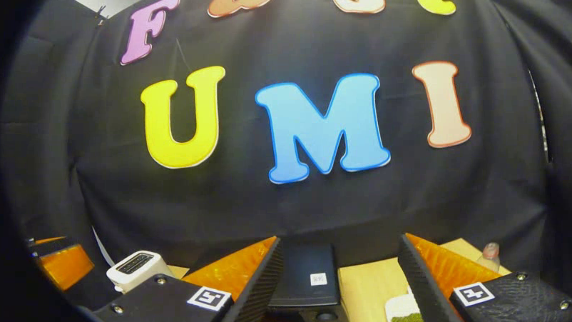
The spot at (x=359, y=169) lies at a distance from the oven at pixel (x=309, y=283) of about 35.6 cm.
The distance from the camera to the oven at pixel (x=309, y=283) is 36.3 cm.
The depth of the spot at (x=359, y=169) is 58.2 cm.
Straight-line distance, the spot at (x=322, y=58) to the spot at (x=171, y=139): 51.9 cm.
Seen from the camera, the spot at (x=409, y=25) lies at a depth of 52.1 cm.
